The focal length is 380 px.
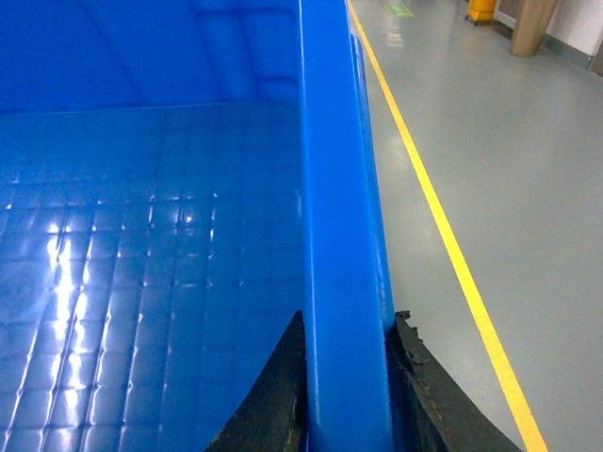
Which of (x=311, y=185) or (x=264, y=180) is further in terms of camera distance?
(x=264, y=180)

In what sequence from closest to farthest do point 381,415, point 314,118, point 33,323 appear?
point 381,415, point 314,118, point 33,323

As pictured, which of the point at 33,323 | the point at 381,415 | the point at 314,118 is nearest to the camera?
the point at 381,415

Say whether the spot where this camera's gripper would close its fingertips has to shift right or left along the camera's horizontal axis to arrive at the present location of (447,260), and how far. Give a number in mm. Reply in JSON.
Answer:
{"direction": "right", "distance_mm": 522}

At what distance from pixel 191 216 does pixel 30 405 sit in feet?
0.475

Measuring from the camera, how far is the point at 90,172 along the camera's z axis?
0.924 ft

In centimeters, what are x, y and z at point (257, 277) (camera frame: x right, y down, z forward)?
(-3.3, 2.8, 24.2)

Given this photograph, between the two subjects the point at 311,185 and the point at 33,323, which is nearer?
the point at 311,185

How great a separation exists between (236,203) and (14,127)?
193 mm

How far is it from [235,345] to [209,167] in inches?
5.13

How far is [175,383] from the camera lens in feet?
0.715

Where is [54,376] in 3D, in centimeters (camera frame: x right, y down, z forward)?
(-15.3, 8.6, 22.5)

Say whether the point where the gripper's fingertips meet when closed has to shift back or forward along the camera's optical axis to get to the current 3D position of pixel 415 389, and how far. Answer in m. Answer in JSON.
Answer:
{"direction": "back", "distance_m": 0.028}

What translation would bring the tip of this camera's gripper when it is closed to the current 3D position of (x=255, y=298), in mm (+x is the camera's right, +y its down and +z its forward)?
(-42, 18, 135)

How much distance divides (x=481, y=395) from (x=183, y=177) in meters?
1.188

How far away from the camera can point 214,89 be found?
0.279 meters

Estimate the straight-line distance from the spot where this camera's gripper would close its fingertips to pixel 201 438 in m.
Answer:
0.148

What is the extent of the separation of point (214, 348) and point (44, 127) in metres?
0.226

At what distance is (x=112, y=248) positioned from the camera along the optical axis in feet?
0.845

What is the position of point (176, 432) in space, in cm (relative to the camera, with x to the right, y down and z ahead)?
(-7.2, 10.9, 20.4)

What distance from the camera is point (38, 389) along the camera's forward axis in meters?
0.222

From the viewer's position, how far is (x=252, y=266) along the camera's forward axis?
0.245 m

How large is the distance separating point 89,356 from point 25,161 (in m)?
0.164

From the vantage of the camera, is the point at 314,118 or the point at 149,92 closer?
the point at 314,118

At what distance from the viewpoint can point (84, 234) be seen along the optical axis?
0.262 meters

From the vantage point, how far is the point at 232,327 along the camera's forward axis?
0.230 m

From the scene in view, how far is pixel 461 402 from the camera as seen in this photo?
0.222 feet
